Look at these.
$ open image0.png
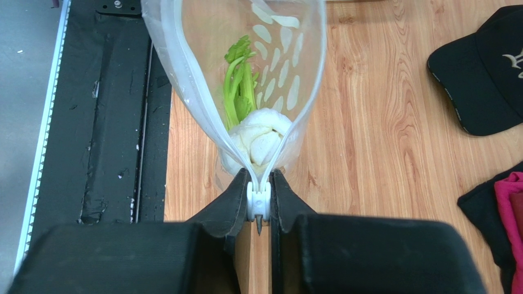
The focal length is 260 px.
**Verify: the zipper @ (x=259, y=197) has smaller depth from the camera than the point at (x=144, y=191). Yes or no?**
Yes.

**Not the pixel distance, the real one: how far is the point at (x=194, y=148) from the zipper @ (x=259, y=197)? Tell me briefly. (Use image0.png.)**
Straight-line distance, the point at (x=194, y=148) to the zipper @ (x=259, y=197): 27.7 cm.

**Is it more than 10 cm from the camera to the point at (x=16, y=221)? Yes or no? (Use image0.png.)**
Yes.

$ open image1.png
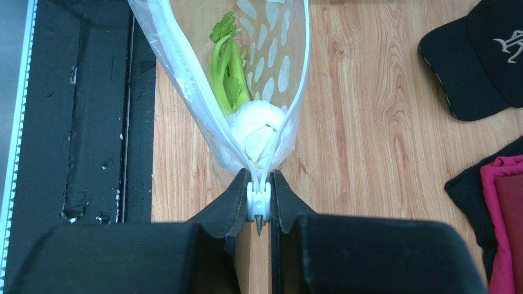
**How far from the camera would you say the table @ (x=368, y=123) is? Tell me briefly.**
The table @ (x=368, y=123) is at a depth of 40.1 cm.

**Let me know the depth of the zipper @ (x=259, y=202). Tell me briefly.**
The zipper @ (x=259, y=202) appears at a camera distance of 10.8 cm.

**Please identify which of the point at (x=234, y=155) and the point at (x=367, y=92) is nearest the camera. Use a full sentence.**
Between the point at (x=234, y=155) and the point at (x=367, y=92), the lens is nearest to the point at (x=234, y=155).

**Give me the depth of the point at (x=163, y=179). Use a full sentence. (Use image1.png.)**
The distance between the lens and the point at (x=163, y=179) is 34.5 cm.

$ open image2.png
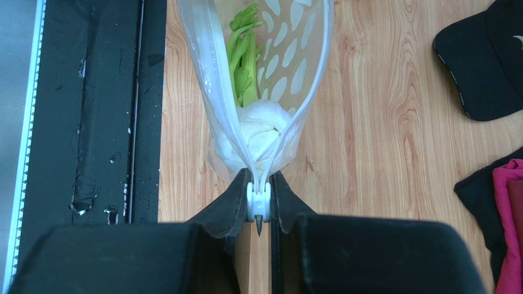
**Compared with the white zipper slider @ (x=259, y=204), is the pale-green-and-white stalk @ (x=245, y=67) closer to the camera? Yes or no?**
No.

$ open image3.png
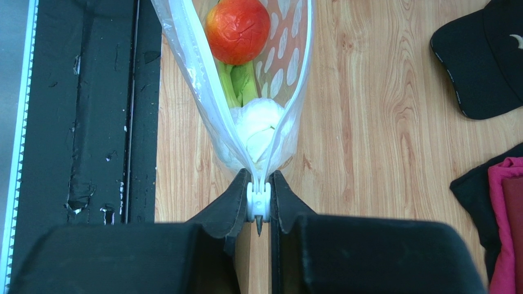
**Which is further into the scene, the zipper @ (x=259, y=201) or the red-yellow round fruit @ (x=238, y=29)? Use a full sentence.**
Ranking the zipper @ (x=259, y=201) and the red-yellow round fruit @ (x=238, y=29) by depth, the farther comes out as the red-yellow round fruit.

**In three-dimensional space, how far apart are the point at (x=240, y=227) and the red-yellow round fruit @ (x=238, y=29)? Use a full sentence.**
The Euclidean distance from the point at (x=240, y=227) to the red-yellow round fruit @ (x=238, y=29) measures 14.6 cm.

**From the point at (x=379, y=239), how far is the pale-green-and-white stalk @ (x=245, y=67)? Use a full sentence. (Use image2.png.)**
distance from the point at (x=379, y=239) to the pale-green-and-white stalk @ (x=245, y=67) is roughly 16.2 cm

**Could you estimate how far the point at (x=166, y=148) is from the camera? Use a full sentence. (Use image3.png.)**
From where the picture was taken, the point at (x=166, y=148) is about 34.8 cm away.

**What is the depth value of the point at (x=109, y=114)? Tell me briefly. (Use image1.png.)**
The camera depth at the point at (x=109, y=114) is 34.6 cm.

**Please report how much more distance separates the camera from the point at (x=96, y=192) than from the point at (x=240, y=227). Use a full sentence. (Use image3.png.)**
Compared with the point at (x=240, y=227), the point at (x=96, y=192) is farther from the lens by 24.3 cm.

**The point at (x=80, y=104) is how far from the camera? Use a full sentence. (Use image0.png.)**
The picture puts the point at (x=80, y=104) at a depth of 36.2 cm.

